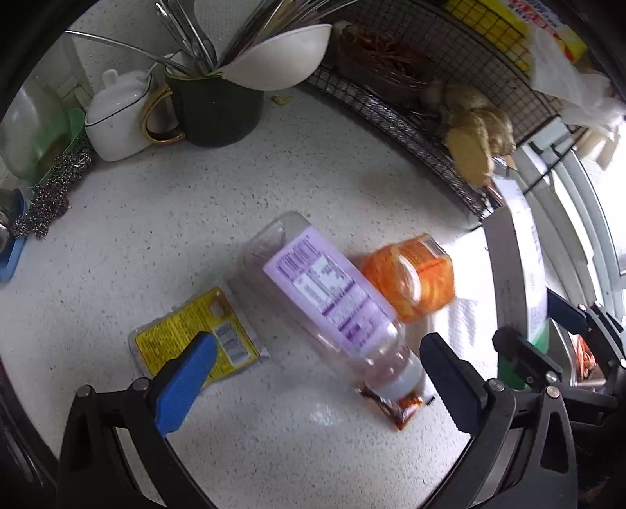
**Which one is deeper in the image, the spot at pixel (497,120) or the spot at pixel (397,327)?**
The spot at pixel (497,120) is more distant.

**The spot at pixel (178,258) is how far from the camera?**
It's roughly 0.166 m from the lens.

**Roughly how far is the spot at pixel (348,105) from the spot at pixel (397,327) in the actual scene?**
roughly 0.228 m

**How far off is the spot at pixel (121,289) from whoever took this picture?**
Maybe 0.148 m.

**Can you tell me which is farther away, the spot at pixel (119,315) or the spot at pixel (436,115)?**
The spot at pixel (436,115) is deeper.

